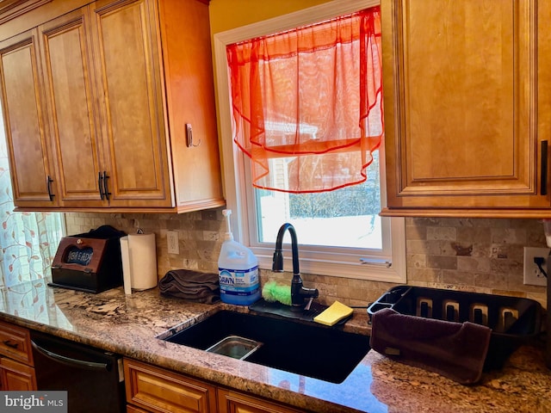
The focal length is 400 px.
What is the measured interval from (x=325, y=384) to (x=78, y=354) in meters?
0.98

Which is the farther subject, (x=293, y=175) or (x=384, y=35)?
(x=293, y=175)

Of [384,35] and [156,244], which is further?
[156,244]

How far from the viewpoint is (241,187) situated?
6.22 feet

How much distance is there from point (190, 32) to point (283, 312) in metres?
1.26

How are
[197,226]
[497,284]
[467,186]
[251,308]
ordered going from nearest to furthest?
[467,186], [497,284], [251,308], [197,226]

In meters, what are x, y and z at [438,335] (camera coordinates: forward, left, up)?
(1.06, -0.43, -0.34)

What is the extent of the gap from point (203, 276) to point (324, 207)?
689 mm

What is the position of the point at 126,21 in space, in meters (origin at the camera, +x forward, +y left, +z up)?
(1.66, 0.61, 0.77)

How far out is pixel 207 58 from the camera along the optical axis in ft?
6.03

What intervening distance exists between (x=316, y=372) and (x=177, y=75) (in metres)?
1.33

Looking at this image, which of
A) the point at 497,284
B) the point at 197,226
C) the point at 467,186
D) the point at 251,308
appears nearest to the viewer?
the point at 467,186

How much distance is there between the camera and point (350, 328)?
1.46 meters

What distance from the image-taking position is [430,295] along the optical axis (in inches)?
54.9

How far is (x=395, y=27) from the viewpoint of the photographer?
109 cm

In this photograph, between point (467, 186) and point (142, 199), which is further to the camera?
point (142, 199)

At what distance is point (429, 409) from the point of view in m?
0.94

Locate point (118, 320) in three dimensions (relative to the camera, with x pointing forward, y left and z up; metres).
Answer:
(1.64, 0.64, -0.47)

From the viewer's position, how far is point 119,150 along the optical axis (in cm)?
177

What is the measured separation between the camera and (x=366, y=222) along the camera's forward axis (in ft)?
5.35

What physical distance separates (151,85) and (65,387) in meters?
1.28

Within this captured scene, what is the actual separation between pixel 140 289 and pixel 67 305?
0.34 meters

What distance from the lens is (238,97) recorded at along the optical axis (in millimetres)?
1800
